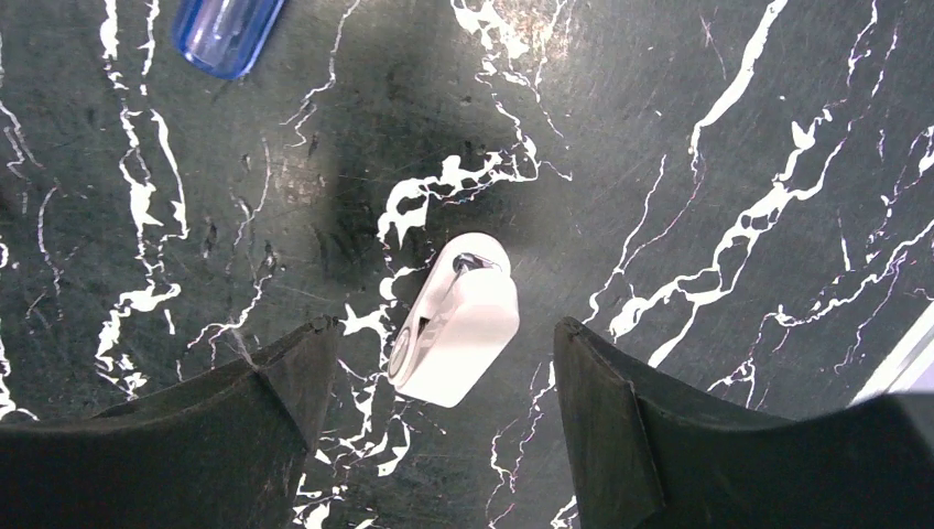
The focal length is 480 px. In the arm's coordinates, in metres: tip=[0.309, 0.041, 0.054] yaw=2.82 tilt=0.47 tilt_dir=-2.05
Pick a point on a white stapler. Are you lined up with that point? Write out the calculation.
White stapler: at (462, 322)
Going straight down, the gripper lands at: (441, 310)
Offset right in the image ~ 0.007 m
Offset up in the image ~ -0.001 m
Image right, in the arm's axes = (cos(yaw), sin(yaw)) = (cos(2.82), sin(2.82)) = (-0.949, 0.316)
Image up, in the arm's axes = (-sin(yaw), cos(yaw)) = (-0.316, -0.949)
Move = offset right * image right + offset up * image up = 0.007 * (-0.949, 0.316) + (-0.001) * (-0.316, -0.949) = (-0.006, 0.003) m
Target = tip + move = (0.309, 0.041) + (-0.006, 0.003) = (0.303, 0.044) m
Length of the move = sqrt((-0.006)**2 + 0.003**2) = 0.007 m
Lined up (within 0.02 m)? 0.007 < 0.02, so yes
